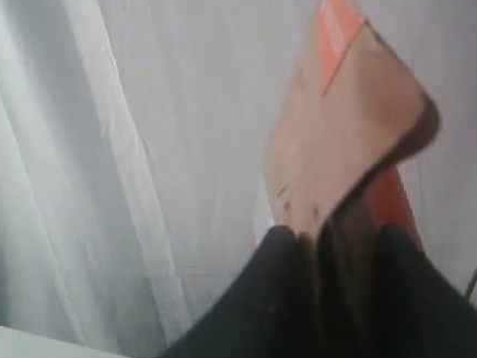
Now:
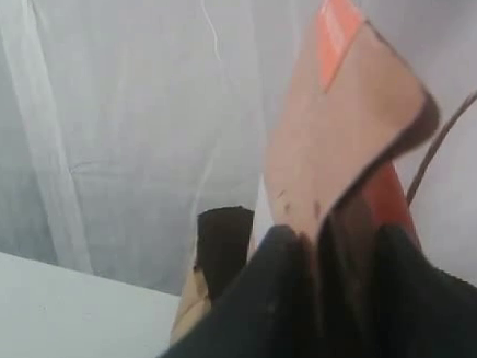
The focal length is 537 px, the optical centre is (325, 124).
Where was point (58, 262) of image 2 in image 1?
hidden
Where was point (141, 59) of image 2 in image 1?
[232, 178]
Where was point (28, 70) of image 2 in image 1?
[140, 193]
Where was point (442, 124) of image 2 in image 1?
out of view
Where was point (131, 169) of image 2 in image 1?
[230, 272]
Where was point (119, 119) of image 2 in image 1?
[217, 230]
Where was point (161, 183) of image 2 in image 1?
hidden
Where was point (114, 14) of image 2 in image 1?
[208, 143]
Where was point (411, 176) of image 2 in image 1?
out of view
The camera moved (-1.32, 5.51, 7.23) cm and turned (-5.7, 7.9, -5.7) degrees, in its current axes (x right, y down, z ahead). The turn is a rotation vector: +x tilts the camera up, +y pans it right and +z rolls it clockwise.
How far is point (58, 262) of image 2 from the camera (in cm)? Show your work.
In image 1: hidden, so can't triangulate
Depth ≈ 75.3 cm
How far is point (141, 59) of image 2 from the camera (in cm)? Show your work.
In image 1: (232, 178)
Lens distortion: small
Corrected for the turn = (232, 178) rotated by (5.7, -7.9, 5.7) degrees = (152, 112)
Disparity in y = 112 - 59 = 53 px
Pixels from centre = 112 - 124 = -12 px
Depth = (focal length · move down - pixels from centre · move ahead) / disparity = (537 · 5.51 - (-12) · 7.23) / 53 = (2958.87 - (-86.76)) / 53 = 3045.63 / 53 = 57.5 cm
